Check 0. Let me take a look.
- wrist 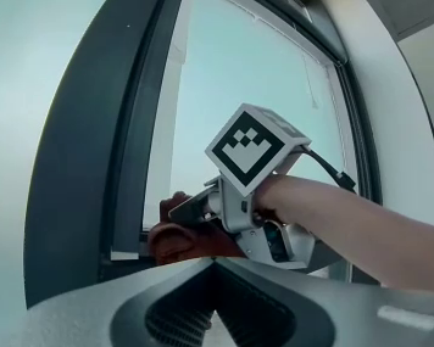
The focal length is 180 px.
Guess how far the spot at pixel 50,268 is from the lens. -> Looking through the camera, the spot at pixel 50,268 is about 125 mm away.
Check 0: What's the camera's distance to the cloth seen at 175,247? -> The cloth seen at 175,247 is at a depth of 210 mm.
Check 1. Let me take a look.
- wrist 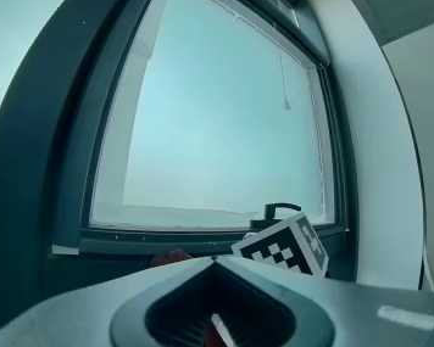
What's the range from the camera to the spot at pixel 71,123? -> The depth at the spot at pixel 71,123 is 190 mm.
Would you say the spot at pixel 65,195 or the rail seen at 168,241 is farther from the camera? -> Of the pair the spot at pixel 65,195 and the rail seen at 168,241, the one farther out is the rail seen at 168,241.
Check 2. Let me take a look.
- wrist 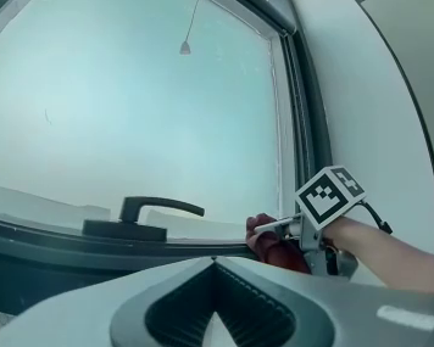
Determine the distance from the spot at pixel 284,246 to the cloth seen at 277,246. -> The Euclidean distance from the spot at pixel 284,246 to the cloth seen at 277,246 measures 12 mm.
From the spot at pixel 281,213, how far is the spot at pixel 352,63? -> As the crow flies, the spot at pixel 281,213 to the spot at pixel 352,63 is 527 mm.
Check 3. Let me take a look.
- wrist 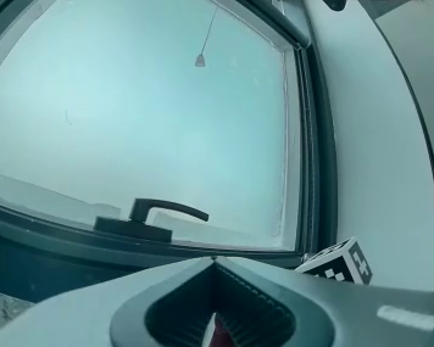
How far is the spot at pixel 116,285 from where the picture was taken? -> Relative to the camera, the spot at pixel 116,285 sits at a depth of 70 mm.
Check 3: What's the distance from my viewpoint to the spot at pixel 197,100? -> The distance between the lens and the spot at pixel 197,100 is 395 mm.
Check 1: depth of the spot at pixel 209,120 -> The distance from the camera to the spot at pixel 209,120 comes out to 420 mm.
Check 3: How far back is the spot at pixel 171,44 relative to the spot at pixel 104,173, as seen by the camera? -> The distance from the camera to the spot at pixel 171,44 minus the distance to the spot at pixel 104,173 comes out to 105 mm.
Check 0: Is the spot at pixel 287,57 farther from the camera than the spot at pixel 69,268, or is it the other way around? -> Comparing the spot at pixel 287,57 with the spot at pixel 69,268, the object at greater depth is the spot at pixel 287,57.
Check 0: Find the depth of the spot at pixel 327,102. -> The distance from the camera to the spot at pixel 327,102 is 751 mm.
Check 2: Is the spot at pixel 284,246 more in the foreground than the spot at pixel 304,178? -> Yes.
